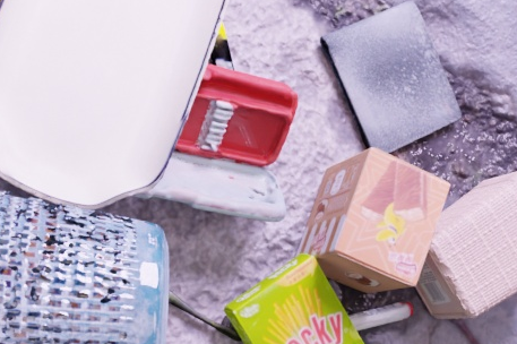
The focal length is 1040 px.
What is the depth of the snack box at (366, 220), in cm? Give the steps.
Edges: (393, 155), (348, 286)
Physical size ~ 11.7 cm
Size in the image = sqrt((393 - 348)**2 + (286 - 155)**2) = 139 px
Depth = focal length * physical size / size in the image = 1040 * 11.7 / 139 = 87.5 cm
